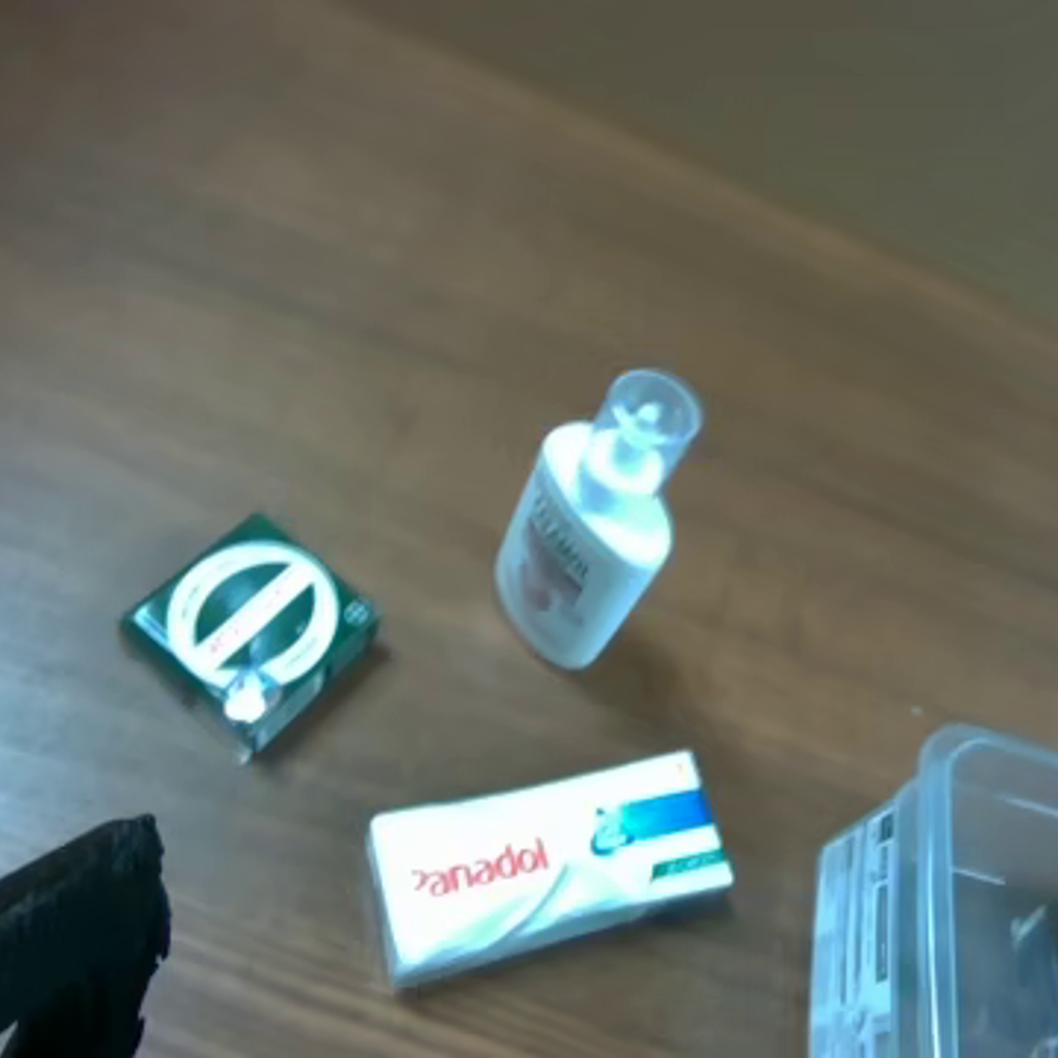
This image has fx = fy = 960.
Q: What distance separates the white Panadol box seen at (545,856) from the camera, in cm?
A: Roughly 31.7 centimetres.
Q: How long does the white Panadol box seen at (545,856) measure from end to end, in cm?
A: Roughly 11.9 centimetres.
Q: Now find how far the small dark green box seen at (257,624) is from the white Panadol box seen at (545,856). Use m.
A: Roughly 0.128 metres.
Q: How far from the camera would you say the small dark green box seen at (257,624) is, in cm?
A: Roughly 33.3 centimetres.
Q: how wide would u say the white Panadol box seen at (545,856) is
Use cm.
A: Roughly 5.1 centimetres.
